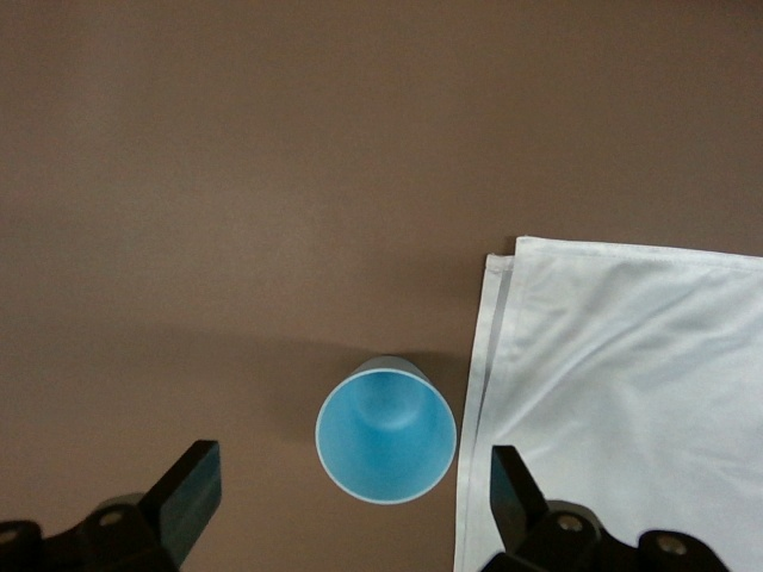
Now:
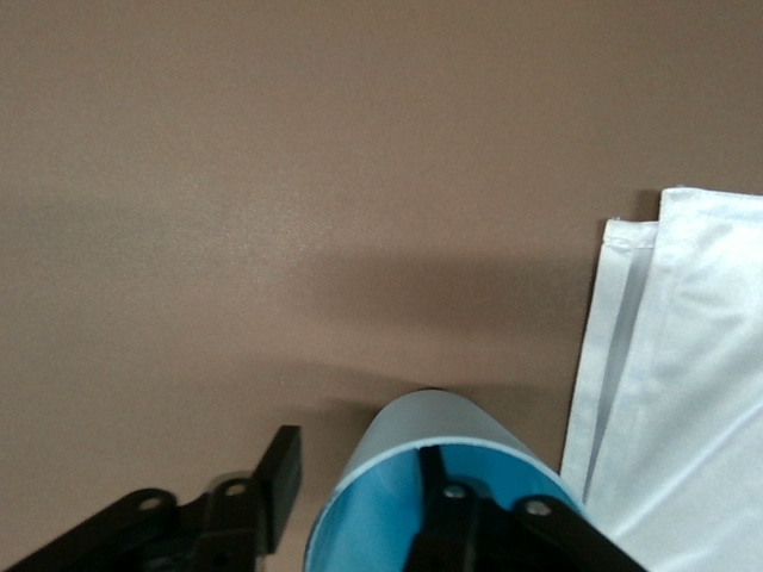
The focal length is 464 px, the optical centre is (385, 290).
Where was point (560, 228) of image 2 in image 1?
[460, 260]
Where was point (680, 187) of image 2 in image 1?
[525, 236]
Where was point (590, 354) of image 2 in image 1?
[480, 333]
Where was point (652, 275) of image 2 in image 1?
[511, 287]
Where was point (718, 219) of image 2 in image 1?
[548, 254]
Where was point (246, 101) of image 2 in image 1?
[276, 190]
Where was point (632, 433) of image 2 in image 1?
[504, 378]
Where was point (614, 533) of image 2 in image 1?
[495, 437]
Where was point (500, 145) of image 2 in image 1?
[423, 213]
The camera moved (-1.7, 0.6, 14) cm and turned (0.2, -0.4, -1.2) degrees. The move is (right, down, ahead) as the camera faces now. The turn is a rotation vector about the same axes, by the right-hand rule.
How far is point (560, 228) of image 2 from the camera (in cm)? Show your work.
In image 1: (460, 260)
Lens distortion: small
Corrected for the turn = (460, 260) rotated by (-0.2, 0.4, 1.2) degrees = (464, 263)
Shift in x = 464 - 560 = -96 px
Pixels from centre = 464 - 385 = 79 px
Depth = (focal length · move right - pixels from centre · move ahead) / shift = (464 · (-1.7) - 79 · 14) / (-96) = (-788.8 - 1106) / (-96) = -1894.8 / (-96) = 19.7 cm
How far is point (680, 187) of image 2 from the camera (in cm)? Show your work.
In image 1: (525, 236)
Lens distortion: small
Corrected for the turn = (525, 236) rotated by (-0.2, 0.4, 1.2) degrees = (530, 241)
Shift in x = 530 - 680 = -150 px
Pixels from centre = 530 - 385 = 145 px
Depth = (focal length · move right - pixels from centre · move ahead) / shift = (464 · (-1.7) - 145 · 14) / (-150) = (-788.8 - 2030) / (-150) = -2818.8 / (-150) = 18.8 cm
